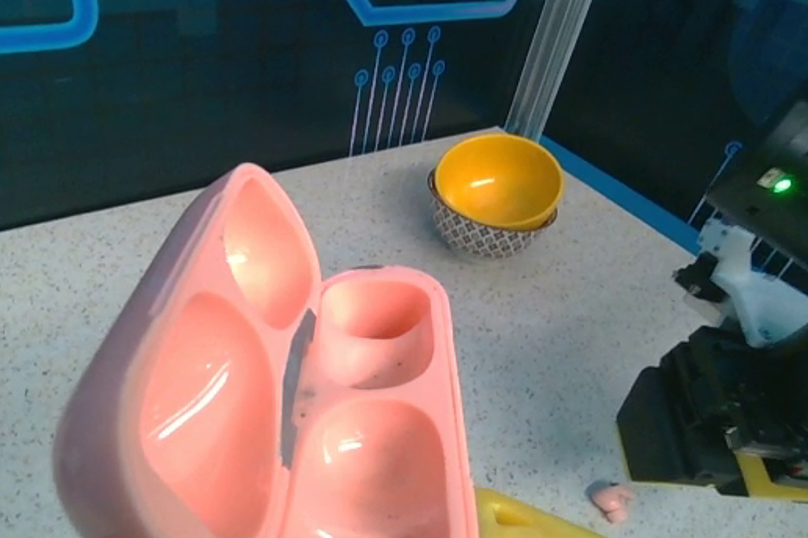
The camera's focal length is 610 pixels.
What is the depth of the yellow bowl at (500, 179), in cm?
53.7
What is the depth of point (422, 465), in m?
0.066
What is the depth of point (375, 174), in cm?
66.5
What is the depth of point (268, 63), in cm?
56.1
